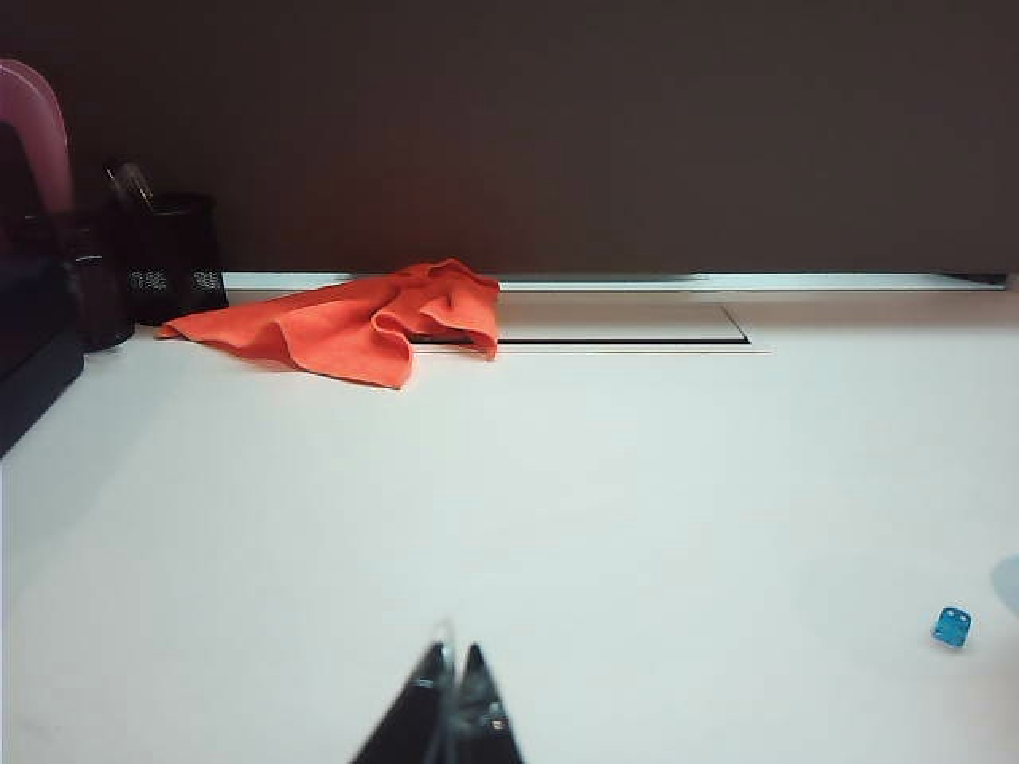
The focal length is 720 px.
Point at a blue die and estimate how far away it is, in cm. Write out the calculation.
Position in the image: (954, 626)
Edge pixels: (944, 645), (962, 608)
Size in pixels = √((962 - 944)² + (645 - 608)²) = 41 px
Real size ≈ 1.8 cm
Distance from the camera = focal length × real size / size in pixels = 720 × 1.8 / 41 = 31.6 cm
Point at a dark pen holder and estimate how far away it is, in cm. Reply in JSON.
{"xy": [172, 257], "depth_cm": 62.6}
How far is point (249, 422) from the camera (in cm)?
49.0
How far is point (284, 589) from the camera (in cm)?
34.5
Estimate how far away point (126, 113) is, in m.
0.634
